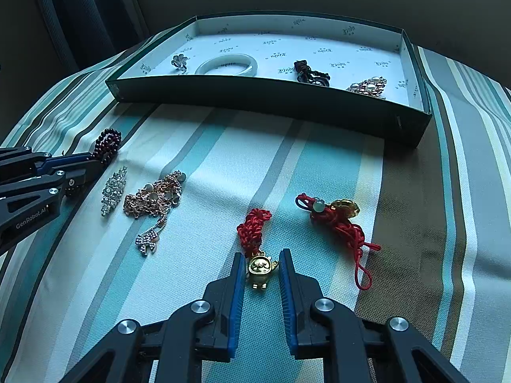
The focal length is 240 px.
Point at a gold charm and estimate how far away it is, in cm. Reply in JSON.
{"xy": [260, 265], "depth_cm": 12.1}
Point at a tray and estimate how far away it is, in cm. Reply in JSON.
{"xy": [353, 50], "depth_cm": 24.8}
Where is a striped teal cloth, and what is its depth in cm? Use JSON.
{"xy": [470, 215], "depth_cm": 12.2}
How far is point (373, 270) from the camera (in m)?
0.116
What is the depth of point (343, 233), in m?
0.120
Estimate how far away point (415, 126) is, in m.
0.142
